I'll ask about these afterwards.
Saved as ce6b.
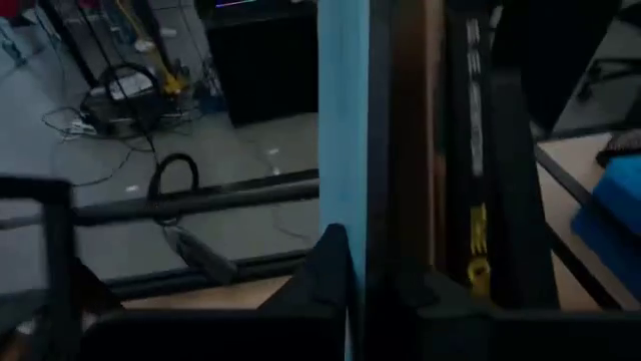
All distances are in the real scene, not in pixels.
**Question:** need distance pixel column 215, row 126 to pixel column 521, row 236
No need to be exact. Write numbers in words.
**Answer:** seven feet

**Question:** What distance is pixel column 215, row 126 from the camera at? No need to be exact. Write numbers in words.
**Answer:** six feet

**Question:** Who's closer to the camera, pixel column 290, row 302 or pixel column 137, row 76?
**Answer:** pixel column 290, row 302

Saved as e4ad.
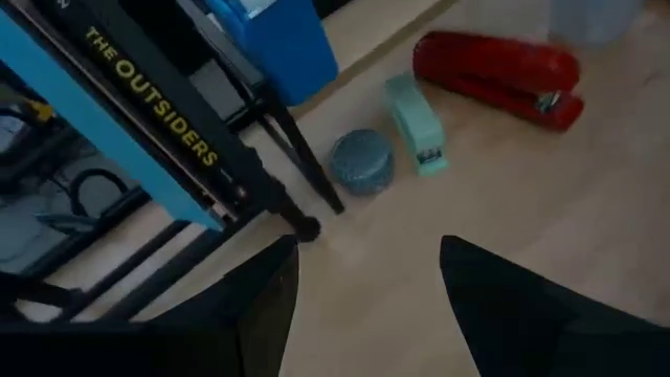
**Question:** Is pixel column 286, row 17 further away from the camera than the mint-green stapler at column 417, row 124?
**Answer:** no

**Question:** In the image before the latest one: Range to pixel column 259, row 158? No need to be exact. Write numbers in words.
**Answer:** six feet

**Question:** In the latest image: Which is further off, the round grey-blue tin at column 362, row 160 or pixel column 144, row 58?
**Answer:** the round grey-blue tin at column 362, row 160

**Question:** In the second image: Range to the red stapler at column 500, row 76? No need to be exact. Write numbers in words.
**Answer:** one foot

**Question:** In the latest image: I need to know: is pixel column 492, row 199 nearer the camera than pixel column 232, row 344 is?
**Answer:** no

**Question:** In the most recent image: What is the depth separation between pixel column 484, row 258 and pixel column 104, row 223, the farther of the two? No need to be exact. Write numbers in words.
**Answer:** one foot

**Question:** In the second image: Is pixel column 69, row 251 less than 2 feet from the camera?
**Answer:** yes

